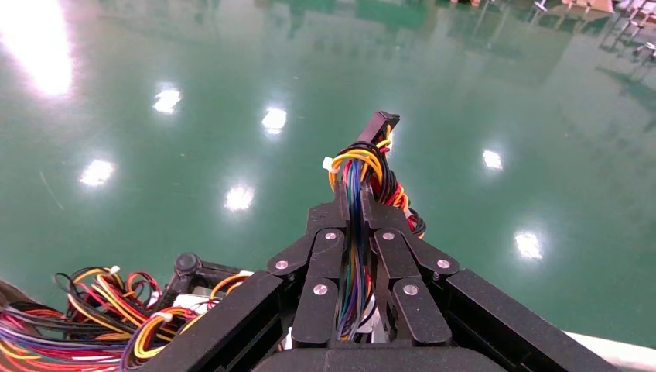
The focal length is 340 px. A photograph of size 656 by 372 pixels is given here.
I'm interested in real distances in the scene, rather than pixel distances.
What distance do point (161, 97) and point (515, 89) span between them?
3.150 meters

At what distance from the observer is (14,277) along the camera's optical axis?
3.823 ft

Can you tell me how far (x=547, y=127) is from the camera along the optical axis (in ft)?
9.307

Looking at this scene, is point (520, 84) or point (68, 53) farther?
point (520, 84)

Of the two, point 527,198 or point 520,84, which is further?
point 520,84

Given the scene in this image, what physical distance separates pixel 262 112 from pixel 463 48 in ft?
9.432

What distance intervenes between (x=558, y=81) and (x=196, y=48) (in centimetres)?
373.2

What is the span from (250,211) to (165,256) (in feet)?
1.341

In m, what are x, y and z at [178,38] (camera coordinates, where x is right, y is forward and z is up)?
(-1.235, 2.707, 1.218)

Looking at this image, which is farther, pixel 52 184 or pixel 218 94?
pixel 218 94

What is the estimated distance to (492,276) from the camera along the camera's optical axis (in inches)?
62.24

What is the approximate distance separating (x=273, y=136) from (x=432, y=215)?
1.018m

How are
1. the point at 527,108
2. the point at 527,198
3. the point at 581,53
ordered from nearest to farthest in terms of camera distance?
the point at 527,198 < the point at 527,108 < the point at 581,53

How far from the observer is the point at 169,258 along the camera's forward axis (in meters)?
1.328

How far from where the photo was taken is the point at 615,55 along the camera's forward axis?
15.395 ft

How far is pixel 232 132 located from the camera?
1.979 m

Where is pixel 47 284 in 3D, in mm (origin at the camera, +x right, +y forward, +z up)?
(-991, 1167, -334)

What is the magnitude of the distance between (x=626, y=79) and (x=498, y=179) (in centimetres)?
351.2

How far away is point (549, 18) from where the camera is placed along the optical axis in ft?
18.431

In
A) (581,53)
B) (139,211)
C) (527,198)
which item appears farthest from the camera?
(581,53)

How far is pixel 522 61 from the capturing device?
396.1cm

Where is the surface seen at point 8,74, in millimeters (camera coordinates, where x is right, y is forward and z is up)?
(-1889, 1963, 670)

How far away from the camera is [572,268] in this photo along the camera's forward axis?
171.4cm
